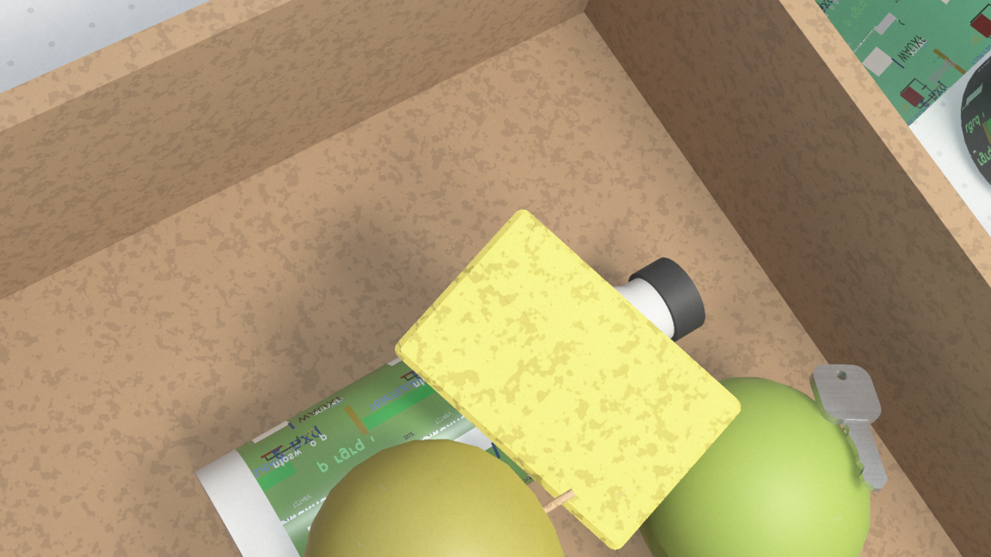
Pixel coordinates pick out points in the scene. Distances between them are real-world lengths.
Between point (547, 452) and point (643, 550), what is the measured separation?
0.105 metres

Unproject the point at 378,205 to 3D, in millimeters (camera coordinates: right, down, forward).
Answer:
(-47, -29, 490)

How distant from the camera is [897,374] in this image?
45.7 cm

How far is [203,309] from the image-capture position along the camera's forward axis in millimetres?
466

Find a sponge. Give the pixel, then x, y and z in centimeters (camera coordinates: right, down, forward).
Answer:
(568,378), at (2.3, 3.1, 37.9)

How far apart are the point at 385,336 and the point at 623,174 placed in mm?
122

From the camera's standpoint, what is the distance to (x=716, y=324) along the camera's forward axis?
1.625 feet

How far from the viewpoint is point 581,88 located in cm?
52.1

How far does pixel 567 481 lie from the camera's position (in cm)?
37.7

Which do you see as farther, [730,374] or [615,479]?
[730,374]

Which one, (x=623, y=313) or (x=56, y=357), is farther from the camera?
(x=56, y=357)

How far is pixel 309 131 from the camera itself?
48.0 cm

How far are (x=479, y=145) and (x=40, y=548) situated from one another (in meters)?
0.226

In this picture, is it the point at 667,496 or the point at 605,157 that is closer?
the point at 667,496

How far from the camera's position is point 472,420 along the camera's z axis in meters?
0.378

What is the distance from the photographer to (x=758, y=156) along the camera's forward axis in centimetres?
46.7

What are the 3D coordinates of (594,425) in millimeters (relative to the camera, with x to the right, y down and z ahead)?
(31, 45, 378)

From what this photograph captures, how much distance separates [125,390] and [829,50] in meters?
0.277
